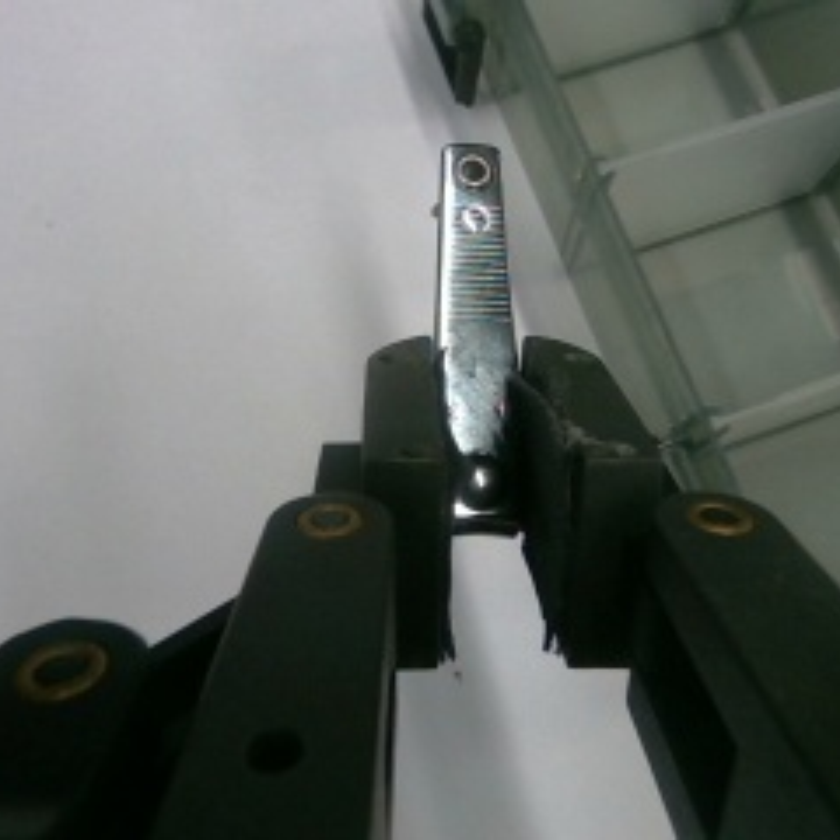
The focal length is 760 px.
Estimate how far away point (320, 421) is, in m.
0.167
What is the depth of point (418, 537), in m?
0.082
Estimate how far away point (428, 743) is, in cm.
15.0
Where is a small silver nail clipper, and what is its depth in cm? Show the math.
Position in the image: (474, 292)
Opposite edges: (435, 339), (512, 339)
Apparent size = 512 − 435 = 77 px
Physical size ≈ 1.1 cm
Depth = focal length × physical size / apparent size = 760 × 1.1 / 77 = 10.9 cm
